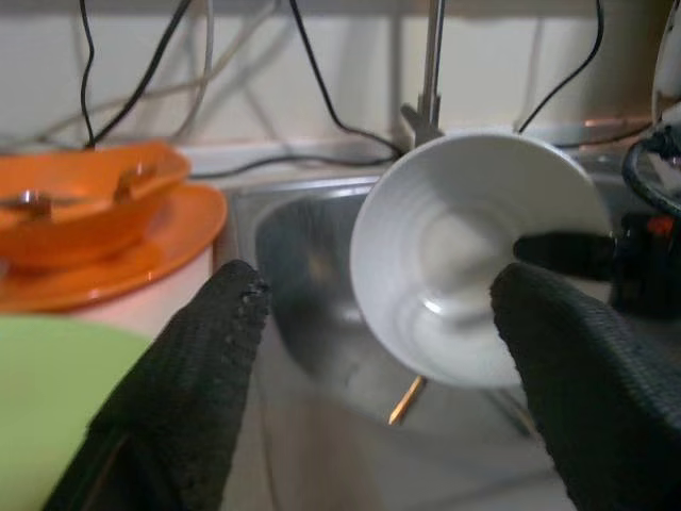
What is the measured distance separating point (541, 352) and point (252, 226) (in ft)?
1.092

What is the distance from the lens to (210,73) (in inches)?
18.53

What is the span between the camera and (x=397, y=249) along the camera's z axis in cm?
25.9

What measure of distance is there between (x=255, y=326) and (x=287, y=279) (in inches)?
13.81

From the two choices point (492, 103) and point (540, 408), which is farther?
point (492, 103)

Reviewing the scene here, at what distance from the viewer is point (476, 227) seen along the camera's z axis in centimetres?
25.6

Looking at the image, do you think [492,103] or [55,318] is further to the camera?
[492,103]

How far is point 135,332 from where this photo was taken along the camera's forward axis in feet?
0.815

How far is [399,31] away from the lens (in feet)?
1.700

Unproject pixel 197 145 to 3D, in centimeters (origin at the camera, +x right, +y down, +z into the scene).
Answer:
(-17.3, -14.0, 51.3)

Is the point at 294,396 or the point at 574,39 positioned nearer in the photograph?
the point at 294,396

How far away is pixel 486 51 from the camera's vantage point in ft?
1.832

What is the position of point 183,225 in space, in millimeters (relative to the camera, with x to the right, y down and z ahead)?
(-133, -31, 361)

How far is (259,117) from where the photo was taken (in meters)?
0.518

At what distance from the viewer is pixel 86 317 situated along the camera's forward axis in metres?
0.259

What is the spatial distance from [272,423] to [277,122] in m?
0.418
